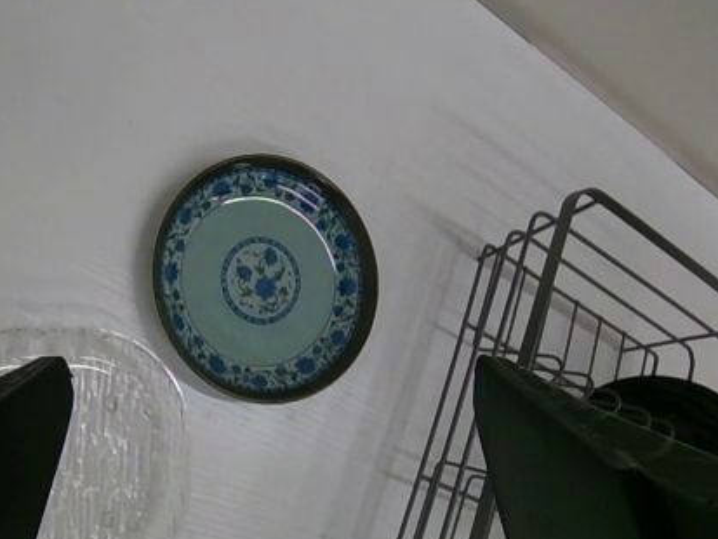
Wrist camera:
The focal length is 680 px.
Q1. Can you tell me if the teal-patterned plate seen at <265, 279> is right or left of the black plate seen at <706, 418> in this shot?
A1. Left

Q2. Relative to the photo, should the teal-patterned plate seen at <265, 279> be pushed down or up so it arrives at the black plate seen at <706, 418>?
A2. Down

